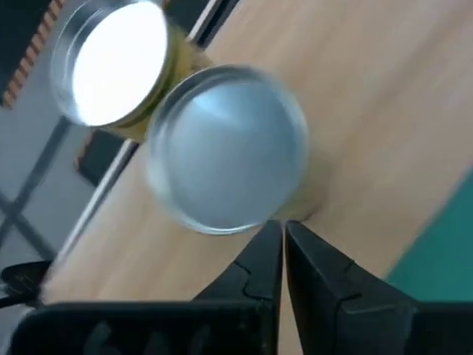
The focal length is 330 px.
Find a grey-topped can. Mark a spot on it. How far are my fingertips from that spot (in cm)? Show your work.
Where the fingertips would meet: pixel (283, 234), depth ≈ 11.0 cm
Grey-topped can: pixel (228, 149), depth ≈ 12.8 cm
Ahead = object depth − fingertip depth = 12.8 − 11.0 = 1.8 cm
Right of the fingertips ≈ -2.0 cm
Down from the fingertips ≈ -3.0 cm
Straight-line distance = √(ahead² + right² + down²) = √(1.8² + (-2.0)² + (-3.0)²) = 4.0 cm
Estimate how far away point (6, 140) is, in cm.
159.3
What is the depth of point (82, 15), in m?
0.161
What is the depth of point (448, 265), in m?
0.218
